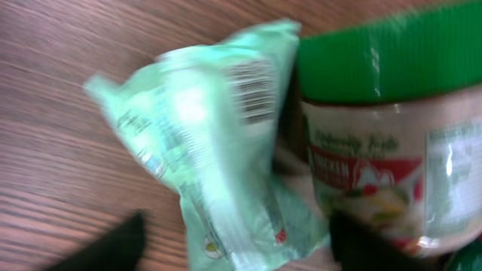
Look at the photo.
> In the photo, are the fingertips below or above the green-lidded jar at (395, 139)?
Below.
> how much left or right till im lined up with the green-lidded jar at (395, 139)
Right 5.2 centimeters.
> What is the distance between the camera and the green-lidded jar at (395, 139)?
Around 8.1 centimeters.
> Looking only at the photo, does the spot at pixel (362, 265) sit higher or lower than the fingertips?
Lower.
